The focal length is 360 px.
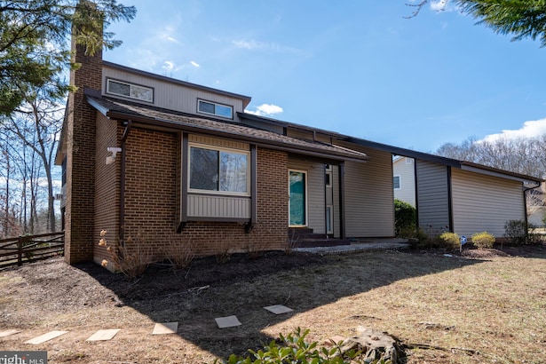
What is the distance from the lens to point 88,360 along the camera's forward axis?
3.37 m

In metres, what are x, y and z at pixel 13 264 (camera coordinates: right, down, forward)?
(-8.33, 2.64, 11.50)

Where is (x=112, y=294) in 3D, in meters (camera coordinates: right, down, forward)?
(-2.86, 2.00, 6.39)

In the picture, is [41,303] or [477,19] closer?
[477,19]

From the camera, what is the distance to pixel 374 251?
33.4ft

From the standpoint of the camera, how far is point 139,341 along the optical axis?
3953mm

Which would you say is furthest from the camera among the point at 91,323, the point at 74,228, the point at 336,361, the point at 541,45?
the point at 74,228

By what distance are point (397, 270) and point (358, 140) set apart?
717 cm

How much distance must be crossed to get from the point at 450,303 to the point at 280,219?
5130 mm

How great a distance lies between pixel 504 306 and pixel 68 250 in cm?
975

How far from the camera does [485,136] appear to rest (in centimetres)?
4290

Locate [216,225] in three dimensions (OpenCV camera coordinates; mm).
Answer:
(-1350, 1023, 8545)

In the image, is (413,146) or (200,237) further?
(413,146)

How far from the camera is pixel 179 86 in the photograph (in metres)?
12.4

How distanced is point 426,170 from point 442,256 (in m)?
4.56

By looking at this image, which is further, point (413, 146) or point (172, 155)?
point (413, 146)

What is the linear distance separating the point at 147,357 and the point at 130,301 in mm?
2820

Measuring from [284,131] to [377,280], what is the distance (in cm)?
684

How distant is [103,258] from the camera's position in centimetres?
851

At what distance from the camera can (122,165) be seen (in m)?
7.56

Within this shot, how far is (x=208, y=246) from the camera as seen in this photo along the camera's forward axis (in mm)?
8380

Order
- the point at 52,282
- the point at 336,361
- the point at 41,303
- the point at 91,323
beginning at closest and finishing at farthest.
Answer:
the point at 336,361 < the point at 91,323 < the point at 41,303 < the point at 52,282

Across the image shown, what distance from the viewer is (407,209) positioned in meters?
18.6
